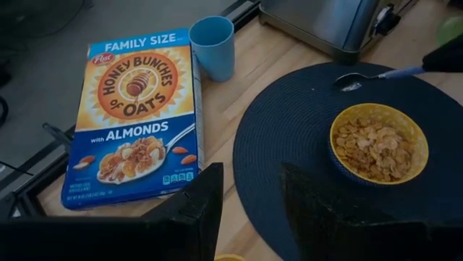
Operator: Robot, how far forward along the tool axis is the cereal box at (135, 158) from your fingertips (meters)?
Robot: Approx. 0.221 meters
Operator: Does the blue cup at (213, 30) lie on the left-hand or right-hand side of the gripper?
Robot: Left
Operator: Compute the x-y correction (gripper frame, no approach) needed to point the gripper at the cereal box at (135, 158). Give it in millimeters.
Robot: Left: 158 millimeters and down: 101 millimeters
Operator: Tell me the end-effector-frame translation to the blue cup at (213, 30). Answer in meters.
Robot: Left: 0.048 meters, up: 0.086 meters and forward: 0.370 meters
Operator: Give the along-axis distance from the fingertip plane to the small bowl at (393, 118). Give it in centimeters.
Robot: Approx. 22.5 centimeters
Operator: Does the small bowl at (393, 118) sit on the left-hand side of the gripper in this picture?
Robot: No
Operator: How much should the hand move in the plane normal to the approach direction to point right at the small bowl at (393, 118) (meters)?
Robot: Right: 0.220 meters and down: 0.039 meters
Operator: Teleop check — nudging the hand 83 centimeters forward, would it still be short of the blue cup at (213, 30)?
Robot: No
